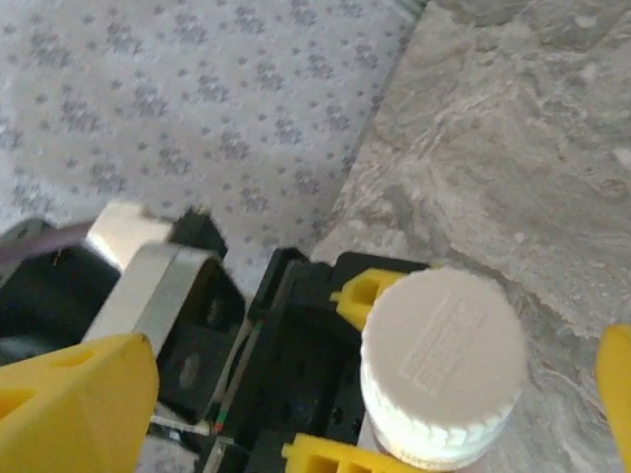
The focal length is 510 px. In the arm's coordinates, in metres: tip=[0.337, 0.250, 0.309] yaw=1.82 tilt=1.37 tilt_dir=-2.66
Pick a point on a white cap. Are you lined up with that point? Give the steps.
White cap: pixel (442, 352)
Spot straight below the gripper: (524, 412)
Error right in the picture: about -0.011 m
Error up in the picture: about 0.014 m
Picture right, in the arm's axes = (cos(yaw), sin(yaw)) = (cos(1.82), sin(1.82)) = (-0.247, 0.969)
Picture up, in the arm's axes = (-sin(yaw), cos(yaw)) = (-0.969, -0.247)
Move = error right * picture right + error up * picture up = -0.011 * (-0.247, 0.969) + 0.014 * (-0.969, -0.247) = (-0.011, -0.014) m
New position = tip + move = (0.337, 0.250) + (-0.011, -0.014) = (0.326, 0.236) m
Distance to move = sqrt((-0.011)^2 + (-0.014)^2) = 0.018 m
Lined up (within 0.02 m)? 0.018 < 0.02, so yes
